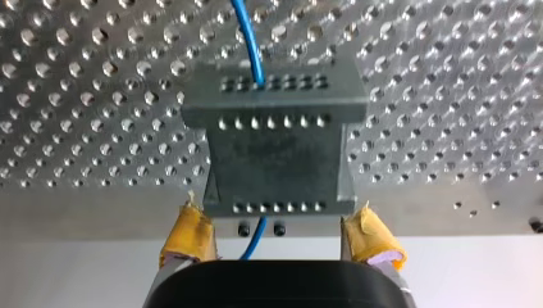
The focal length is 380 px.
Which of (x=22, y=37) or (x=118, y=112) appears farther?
(x=118, y=112)

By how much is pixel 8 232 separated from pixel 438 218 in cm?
35.6

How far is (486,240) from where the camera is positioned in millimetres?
331

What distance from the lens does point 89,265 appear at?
356 mm

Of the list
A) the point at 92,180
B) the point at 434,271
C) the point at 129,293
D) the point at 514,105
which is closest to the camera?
the point at 514,105

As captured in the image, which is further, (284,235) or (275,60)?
(284,235)

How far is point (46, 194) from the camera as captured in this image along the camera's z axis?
11.62 inches

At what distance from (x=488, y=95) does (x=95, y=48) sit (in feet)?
0.780

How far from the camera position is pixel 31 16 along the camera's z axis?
0.210 metres

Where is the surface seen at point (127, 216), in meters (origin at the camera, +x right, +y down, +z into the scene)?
(-0.117, 0.041, 0.311)

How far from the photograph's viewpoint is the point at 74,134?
25.9 centimetres

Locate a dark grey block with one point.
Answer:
(275, 154)

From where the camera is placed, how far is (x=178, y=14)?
210 millimetres

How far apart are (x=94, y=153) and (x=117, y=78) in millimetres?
65

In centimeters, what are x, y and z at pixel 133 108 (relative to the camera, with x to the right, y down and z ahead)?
(-8.9, -3.6, 24.7)

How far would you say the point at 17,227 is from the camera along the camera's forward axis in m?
0.319

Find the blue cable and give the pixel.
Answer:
(247, 39)

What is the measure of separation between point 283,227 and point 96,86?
174mm

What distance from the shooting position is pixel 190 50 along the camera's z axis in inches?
8.74
